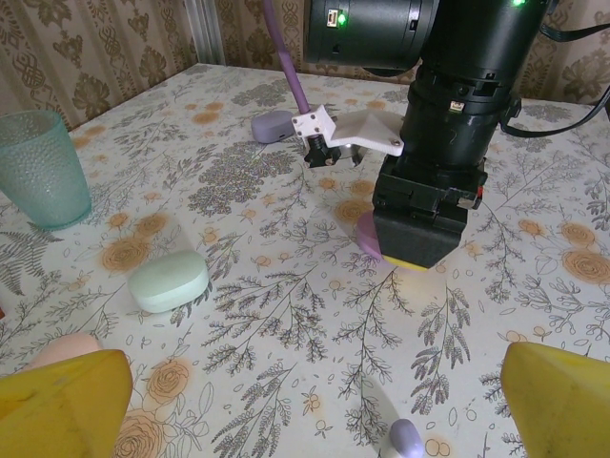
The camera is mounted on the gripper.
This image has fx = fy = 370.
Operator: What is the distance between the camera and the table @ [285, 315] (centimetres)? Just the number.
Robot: 28.1
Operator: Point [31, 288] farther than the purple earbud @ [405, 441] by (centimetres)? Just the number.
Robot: 11.2
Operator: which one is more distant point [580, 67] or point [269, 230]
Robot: point [580, 67]
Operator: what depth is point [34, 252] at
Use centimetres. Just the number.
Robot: 34.7
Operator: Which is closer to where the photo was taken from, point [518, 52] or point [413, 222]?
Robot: point [518, 52]
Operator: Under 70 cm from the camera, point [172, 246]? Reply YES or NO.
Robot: YES
